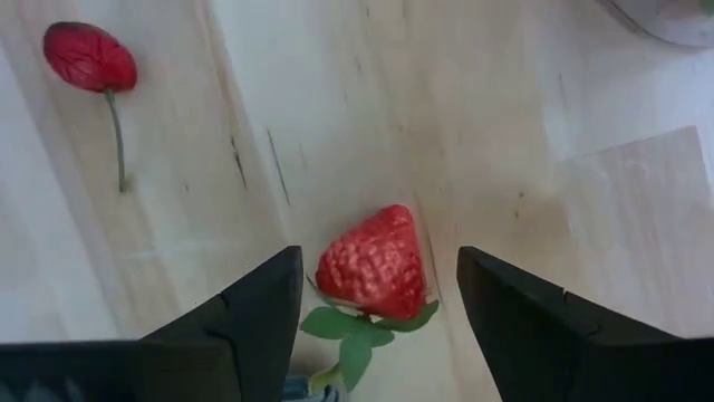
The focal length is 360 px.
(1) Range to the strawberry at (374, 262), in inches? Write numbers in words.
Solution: four inches
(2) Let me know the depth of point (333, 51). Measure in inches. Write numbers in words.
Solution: four inches
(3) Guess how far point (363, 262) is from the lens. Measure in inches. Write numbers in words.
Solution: four inches
